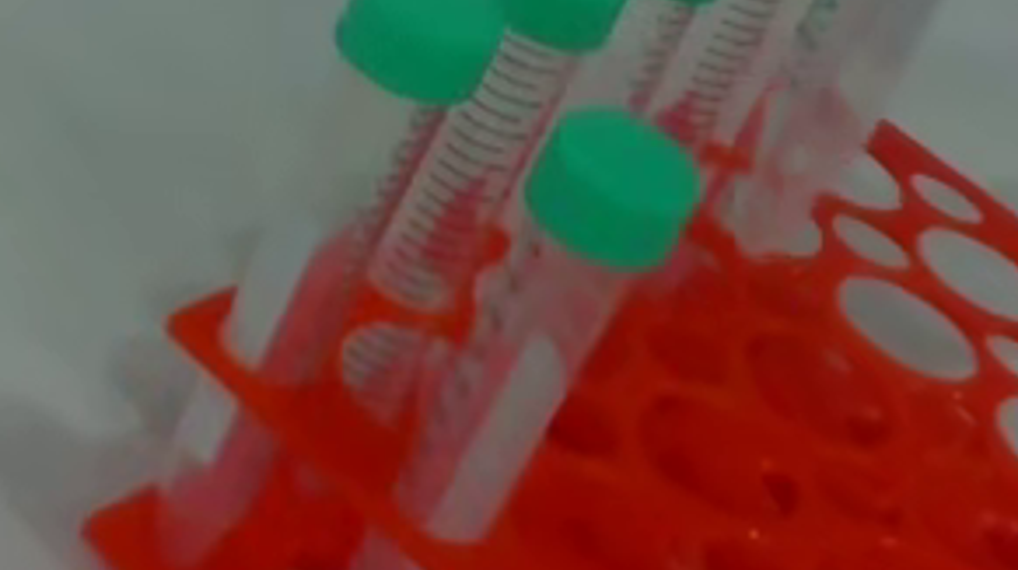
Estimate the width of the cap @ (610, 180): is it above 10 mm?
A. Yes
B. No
A. Yes
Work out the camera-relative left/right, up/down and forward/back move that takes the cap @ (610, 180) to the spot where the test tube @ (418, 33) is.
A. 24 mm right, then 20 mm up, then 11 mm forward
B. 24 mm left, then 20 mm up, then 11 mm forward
B. 24 mm left, then 20 mm up, then 11 mm forward
